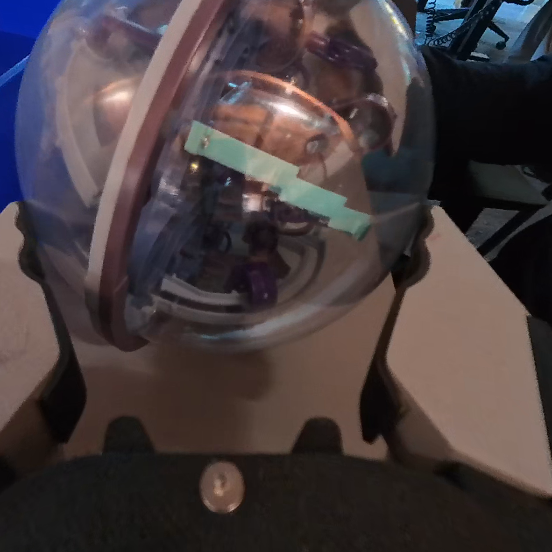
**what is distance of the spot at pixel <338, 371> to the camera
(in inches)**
8.3 in.

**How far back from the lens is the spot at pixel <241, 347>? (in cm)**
11.7 cm.

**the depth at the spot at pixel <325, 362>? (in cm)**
21.2 cm.

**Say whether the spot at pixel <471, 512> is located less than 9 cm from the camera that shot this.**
Yes.

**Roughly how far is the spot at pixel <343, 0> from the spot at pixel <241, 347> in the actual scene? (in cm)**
10.2 cm.

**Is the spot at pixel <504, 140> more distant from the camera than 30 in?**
No.

